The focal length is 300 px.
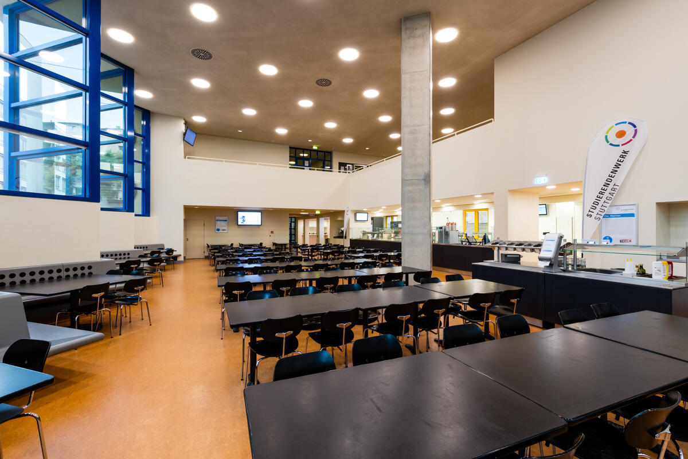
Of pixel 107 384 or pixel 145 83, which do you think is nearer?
pixel 107 384

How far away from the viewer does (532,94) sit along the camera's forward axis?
684 cm

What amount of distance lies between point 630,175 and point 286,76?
8.38 meters

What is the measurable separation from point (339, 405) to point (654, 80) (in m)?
6.94

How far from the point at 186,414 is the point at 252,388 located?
1433 mm

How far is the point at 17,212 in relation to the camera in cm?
427

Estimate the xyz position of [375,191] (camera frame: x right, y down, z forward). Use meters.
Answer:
(1.38, -1.66, 13.30)

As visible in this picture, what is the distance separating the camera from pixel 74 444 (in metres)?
2.11

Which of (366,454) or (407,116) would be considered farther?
(407,116)

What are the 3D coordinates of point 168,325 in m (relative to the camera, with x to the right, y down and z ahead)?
(-2.75, 1.49, 4.70)

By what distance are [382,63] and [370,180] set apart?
5.94 metres

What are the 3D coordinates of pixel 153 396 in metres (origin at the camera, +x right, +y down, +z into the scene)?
(-1.72, 1.51, 2.72)

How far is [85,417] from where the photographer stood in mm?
2424

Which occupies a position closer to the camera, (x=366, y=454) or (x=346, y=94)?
(x=366, y=454)

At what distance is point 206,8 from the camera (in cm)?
607

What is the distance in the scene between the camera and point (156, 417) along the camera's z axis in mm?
2412

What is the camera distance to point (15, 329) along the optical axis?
274 centimetres

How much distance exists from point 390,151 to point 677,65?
44.7 ft

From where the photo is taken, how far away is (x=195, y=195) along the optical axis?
12.4m

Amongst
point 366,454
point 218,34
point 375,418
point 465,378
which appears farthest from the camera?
point 218,34

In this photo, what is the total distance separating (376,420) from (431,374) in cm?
53

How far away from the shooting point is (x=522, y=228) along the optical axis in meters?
7.45

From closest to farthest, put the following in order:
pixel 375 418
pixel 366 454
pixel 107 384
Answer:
pixel 366 454, pixel 375 418, pixel 107 384
